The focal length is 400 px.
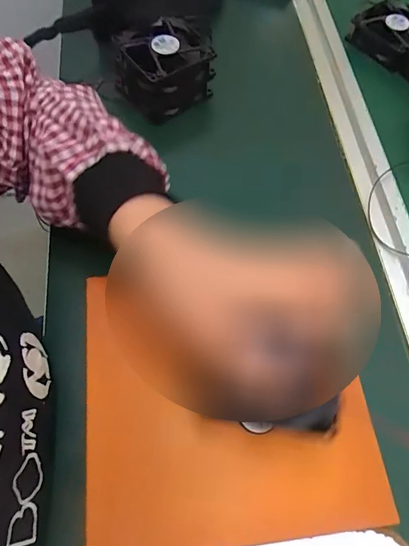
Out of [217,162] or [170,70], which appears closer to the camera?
[170,70]

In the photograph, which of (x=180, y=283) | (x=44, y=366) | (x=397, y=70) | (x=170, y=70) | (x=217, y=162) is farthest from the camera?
(x=217, y=162)

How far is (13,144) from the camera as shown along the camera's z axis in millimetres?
305

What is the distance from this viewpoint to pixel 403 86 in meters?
0.495

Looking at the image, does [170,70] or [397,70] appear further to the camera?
[397,70]

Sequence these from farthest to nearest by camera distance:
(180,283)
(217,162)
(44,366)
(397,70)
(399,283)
(217,162) → (397,70) → (399,283) → (44,366) → (180,283)

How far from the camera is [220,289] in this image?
0.228 m

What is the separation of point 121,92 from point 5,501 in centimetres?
40.0

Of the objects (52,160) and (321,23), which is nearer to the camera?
(52,160)

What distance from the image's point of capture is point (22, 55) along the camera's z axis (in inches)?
12.27

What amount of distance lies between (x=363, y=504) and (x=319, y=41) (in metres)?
0.524

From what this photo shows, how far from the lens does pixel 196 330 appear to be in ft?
0.813

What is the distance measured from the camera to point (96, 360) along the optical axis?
0.287 metres

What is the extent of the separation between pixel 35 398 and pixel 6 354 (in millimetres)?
36

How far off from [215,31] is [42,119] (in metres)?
0.365

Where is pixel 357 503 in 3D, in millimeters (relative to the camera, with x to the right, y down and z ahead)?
(101, 152, 259)

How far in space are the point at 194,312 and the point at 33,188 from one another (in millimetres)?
165

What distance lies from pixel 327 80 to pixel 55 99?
365 millimetres

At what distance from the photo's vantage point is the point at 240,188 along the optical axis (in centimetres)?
65.3

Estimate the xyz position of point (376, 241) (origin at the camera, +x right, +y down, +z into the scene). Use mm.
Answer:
(162, -29, 375)

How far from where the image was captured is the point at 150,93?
1.382ft

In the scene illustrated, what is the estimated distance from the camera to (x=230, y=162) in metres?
0.608

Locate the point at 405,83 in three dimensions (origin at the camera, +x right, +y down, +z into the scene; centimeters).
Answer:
(24.4, -22.9, 49.0)
